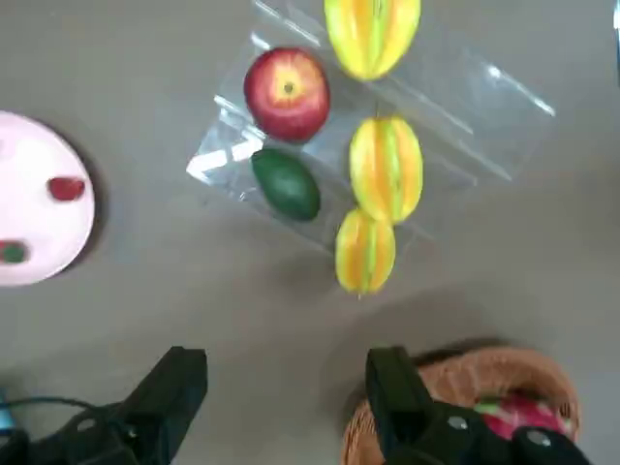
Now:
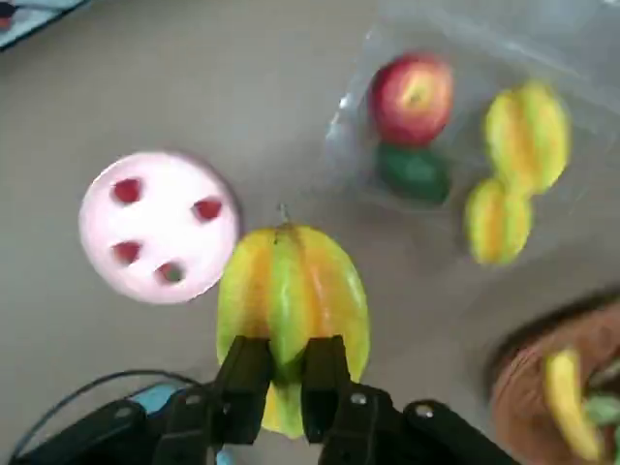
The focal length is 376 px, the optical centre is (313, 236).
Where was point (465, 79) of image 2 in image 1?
[354, 107]
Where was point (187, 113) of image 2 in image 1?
[59, 82]
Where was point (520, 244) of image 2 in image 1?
[384, 276]
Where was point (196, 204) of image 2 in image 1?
[50, 182]
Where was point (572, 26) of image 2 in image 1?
[454, 80]
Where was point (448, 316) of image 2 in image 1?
[315, 344]
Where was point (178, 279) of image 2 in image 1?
[19, 261]
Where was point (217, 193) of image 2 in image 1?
[76, 174]
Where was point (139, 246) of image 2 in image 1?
out of view
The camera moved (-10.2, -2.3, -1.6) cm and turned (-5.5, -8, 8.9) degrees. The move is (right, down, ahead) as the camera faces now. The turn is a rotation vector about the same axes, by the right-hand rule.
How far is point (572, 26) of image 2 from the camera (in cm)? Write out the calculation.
In image 1: (454, 80)
Lens distortion: small
Corrected for the turn = (454, 80) rotated by (5.5, 8, -8.9) degrees = (494, -3)
Disparity in x = 494 − 572 = -78 px
Pixels from centre = 494 − 313 = 181 px
Depth = (focal length × move right − pixels from centre × move ahead) ÷ disparity = (376 × (-10.2) − 181 × (-1.6)) ÷ (-78) = (-3835.2 − (-289.6)) ÷ (-78) = -3545.6 ÷ (-78) = 45.5 cm
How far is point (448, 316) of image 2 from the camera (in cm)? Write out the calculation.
In image 1: (315, 344)
Lens distortion: small
Corrected for the turn = (315, 344) rotated by (5.5, 8, -8.9) degrees = (381, 301)
Disparity in x = 381 − 448 = -67 px
Pixels from centre = 381 − 313 = 68 px
Depth = (focal length × move right − pixels from centre × move ahead) ÷ disparity = (376 × (-10.2) − 68 × (-1.6)) ÷ (-67) = (-3835.2 − (-108.8)) ÷ (-67) = -3726.4 ÷ (-67) = 55.6 cm
